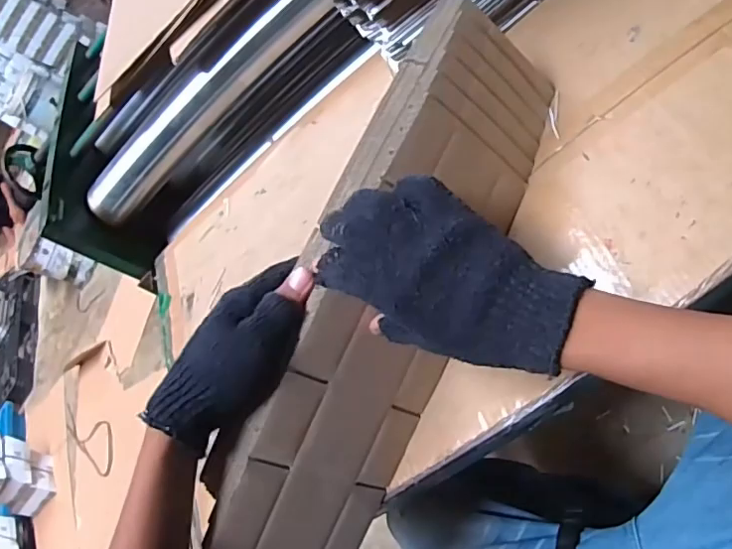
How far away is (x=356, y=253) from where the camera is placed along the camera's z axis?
391 millimetres

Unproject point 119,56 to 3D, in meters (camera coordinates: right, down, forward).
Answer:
(-0.358, -0.303, 0.779)

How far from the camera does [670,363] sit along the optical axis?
0.30 m

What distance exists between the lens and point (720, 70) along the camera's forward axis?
428mm

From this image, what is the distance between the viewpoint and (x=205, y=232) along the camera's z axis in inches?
32.41

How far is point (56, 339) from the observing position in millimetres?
3014

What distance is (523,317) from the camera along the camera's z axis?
0.35 m

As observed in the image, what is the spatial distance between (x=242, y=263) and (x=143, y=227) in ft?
0.94

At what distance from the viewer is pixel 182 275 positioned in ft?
2.70

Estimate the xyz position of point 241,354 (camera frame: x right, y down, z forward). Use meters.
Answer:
(-0.083, 0.052, 0.395)

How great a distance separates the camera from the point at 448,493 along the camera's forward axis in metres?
0.76

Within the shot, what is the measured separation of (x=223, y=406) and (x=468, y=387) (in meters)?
0.20

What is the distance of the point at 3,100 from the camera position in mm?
3266

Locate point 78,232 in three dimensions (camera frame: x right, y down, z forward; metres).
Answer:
(-0.428, -0.060, 0.831)

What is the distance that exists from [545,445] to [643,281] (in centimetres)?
88.5
